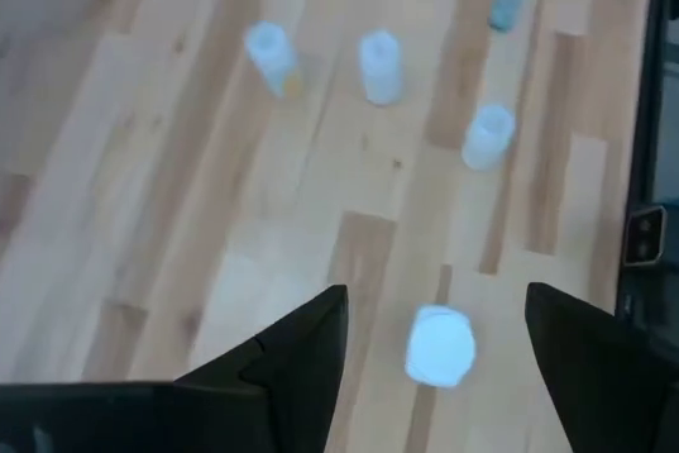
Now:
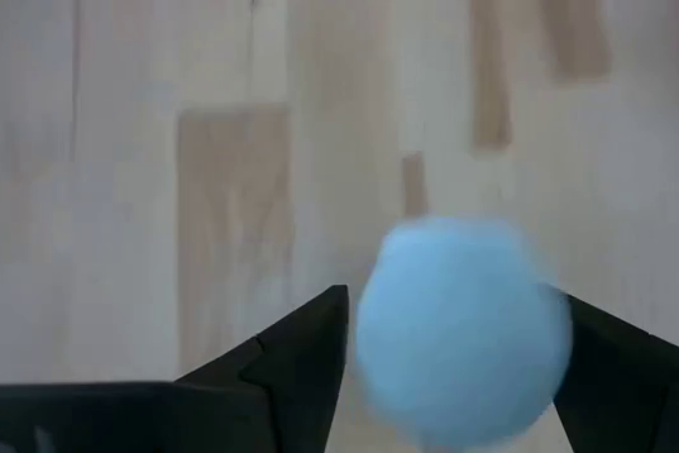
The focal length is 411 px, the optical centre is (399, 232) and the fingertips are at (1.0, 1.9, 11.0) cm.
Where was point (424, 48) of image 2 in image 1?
[468, 214]
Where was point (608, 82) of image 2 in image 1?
[551, 257]
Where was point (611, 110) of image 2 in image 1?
[548, 271]
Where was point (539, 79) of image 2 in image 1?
[520, 245]
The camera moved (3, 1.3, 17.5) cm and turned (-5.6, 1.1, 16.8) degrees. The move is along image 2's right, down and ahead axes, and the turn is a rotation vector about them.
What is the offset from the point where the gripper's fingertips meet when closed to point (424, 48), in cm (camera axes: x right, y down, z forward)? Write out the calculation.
In image 1: (468, 214)
Lens distortion: small
With the camera's turn undone = (468, 214) rotated by (5.6, -1.1, -16.8) degrees = (447, 156)
Disparity in y = 156 - 48 = 108 px
Pixels from centre = 156 - 232 = -76 px
Depth = (focal length * move down - pixels from centre * move ahead) / disparity = (411 * 1.3 - (-76) * 17.5) / 108 = (534.3 - (-1330)) / 108 = 1864.3 / 108 = 17.3 cm
Right of the camera = (x - centre x) * depth / focal length = (424 - 399) * 17.3 / 411 = 1.1 cm
Down from the camera = (y - centre y) * depth / focal length = (48 - 232) * 17.3 / 411 = -7.7 cm
From the fingertips = (right, down, depth) - fingertips = (1.1, -7.7, 17.3) - (1.0, 1.9, 11.0) = (0.1, -9.6, 6.3) cm
Is that point where the fingertips would close? no
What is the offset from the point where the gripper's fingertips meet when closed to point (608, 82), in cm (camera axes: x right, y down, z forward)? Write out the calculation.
In image 1: (551, 257)
Lens distortion: small
With the camera's turn undone = (551, 257) rotated by (5.6, -1.1, -16.8) degrees = (538, 174)
Disparity in y = 174 - 82 = 92 px
Pixels from centre = 174 - 232 = -58 px
Depth = (focal length * move down - pixels from centre * move ahead) / disparity = (411 * 1.3 - (-58) * 17.5) / 92 = (534.3 - (-1015)) / 92 = 1549.3 / 92 = 16.8 cm
Right of the camera = (x - centre x) * depth / focal length = (608 - 399) * 16.8 / 411 = 8.5 cm
Down from the camera = (y - centre y) * depth / focal length = (82 - 232) * 16.8 / 411 = -6.1 cm
From the fingertips = (right, down, depth) - fingertips = (8.5, -6.1, 16.8) - (1.0, 1.9, 11.0) = (7.5, -8.0, 5.8) cm
Is that point where the fingertips would close? no
